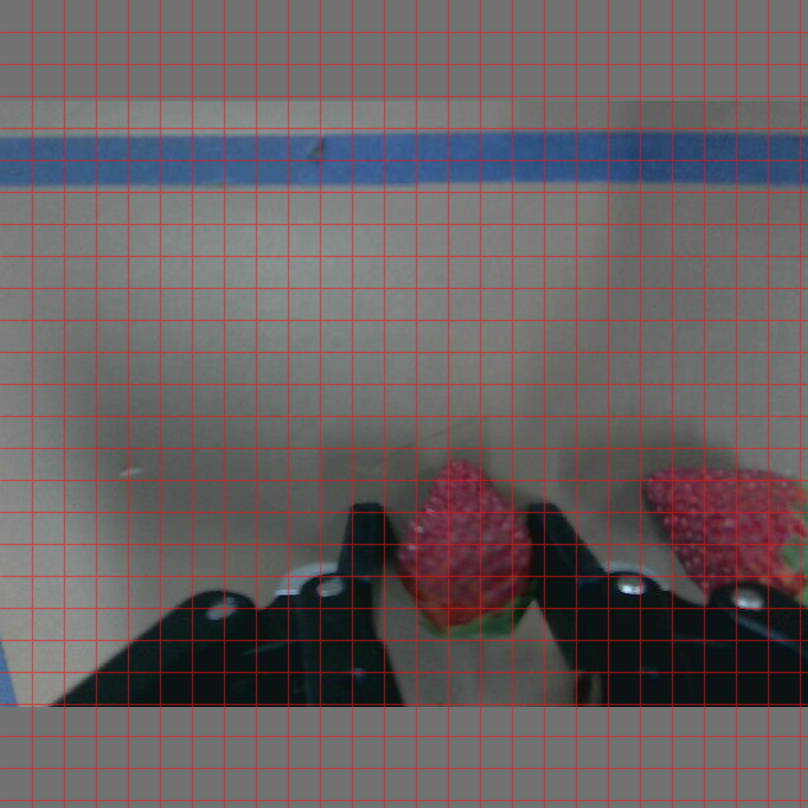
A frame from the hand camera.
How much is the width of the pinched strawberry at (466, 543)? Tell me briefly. I'd estimate 2.9cm.
